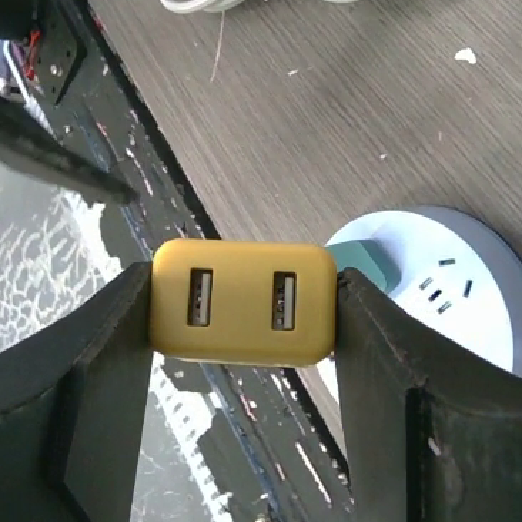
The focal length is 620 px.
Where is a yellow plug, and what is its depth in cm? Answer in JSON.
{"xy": [243, 295], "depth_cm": 13.0}
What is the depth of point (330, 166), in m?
0.34
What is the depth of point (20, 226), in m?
0.63
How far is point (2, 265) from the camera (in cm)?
66.9
